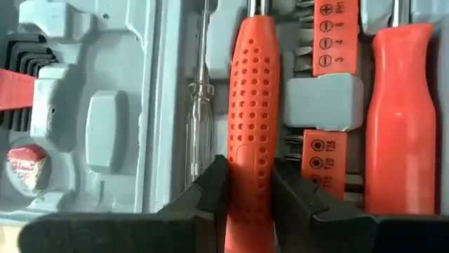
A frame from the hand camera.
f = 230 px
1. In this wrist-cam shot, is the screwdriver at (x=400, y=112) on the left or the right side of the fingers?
I'm going with right.
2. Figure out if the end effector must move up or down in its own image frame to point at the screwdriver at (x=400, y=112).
Up, in the image.
